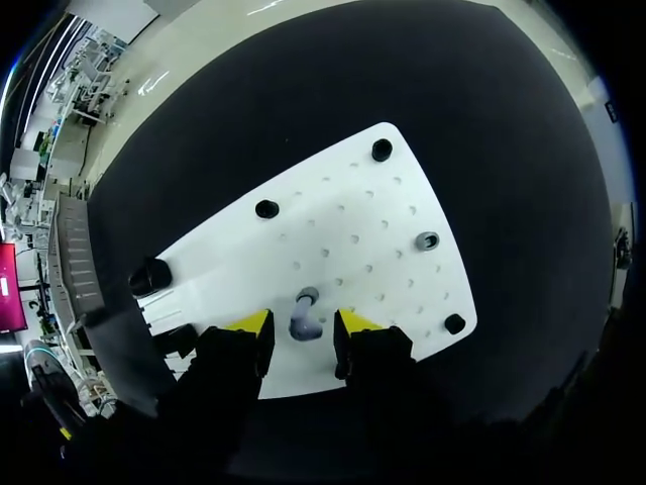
- ok so the spot at (320, 373) and the spot at (224, 144), which one is further away from the camera in this shot
- the spot at (224, 144)
- Report the point-to-point distance between the spot at (320, 373) and the spot at (460, 277).
- about 0.118 meters
- How far into the scene is the spot at (229, 240), counting from the camera?
- about 0.148 meters
- How far off is the spot at (224, 144) from the spot at (229, 240)?
- about 0.079 meters
